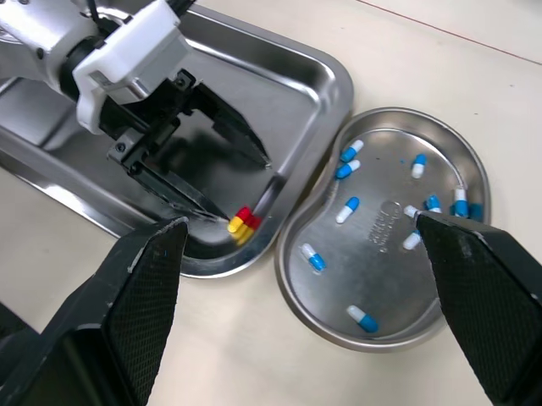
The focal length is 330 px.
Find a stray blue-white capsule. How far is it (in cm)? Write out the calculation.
Position in the image: (311, 255)
Edge pixels: (303, 245), (323, 269)
Span in the image = √((323 − 303)² + (269 − 245)²) = 31 px
Actual span ≈ 2.0 cm
Distance from the camera = focal length × actual span ÷ span in the image = 330 × 2.0 ÷ 31 = 21.3 cm
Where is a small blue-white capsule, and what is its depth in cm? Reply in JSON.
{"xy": [366, 321], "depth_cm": 19.8}
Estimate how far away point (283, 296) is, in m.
0.19
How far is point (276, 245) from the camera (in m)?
0.21
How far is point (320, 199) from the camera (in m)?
0.23
